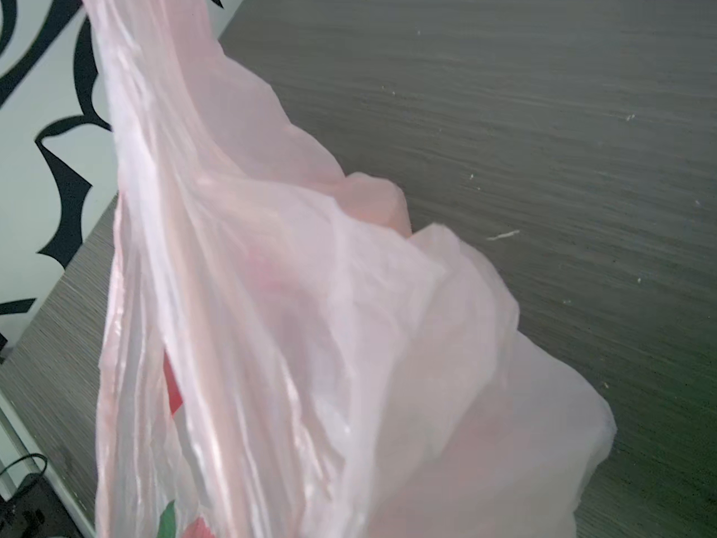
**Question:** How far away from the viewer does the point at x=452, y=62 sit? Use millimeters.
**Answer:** 400 millimeters

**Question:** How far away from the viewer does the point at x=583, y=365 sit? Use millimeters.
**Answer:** 277 millimeters

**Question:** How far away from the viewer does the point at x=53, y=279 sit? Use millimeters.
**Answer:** 457 millimeters

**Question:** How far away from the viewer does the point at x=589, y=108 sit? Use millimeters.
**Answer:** 351 millimeters

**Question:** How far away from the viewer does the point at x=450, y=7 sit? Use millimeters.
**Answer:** 428 millimeters

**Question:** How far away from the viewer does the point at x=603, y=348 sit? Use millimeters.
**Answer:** 280 millimeters

